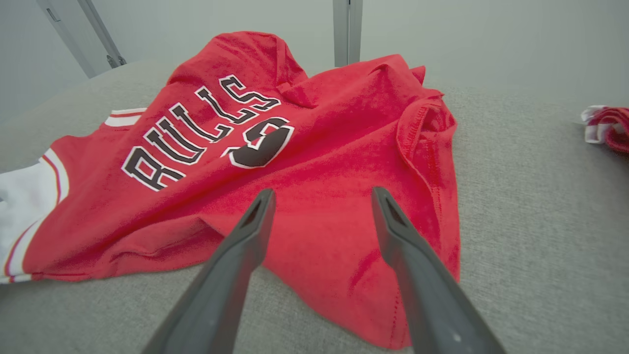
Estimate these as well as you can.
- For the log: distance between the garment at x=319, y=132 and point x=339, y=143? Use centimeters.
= 2.1
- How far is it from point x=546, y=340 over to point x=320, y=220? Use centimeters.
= 13.4
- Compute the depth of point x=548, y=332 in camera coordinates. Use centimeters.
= 11.6
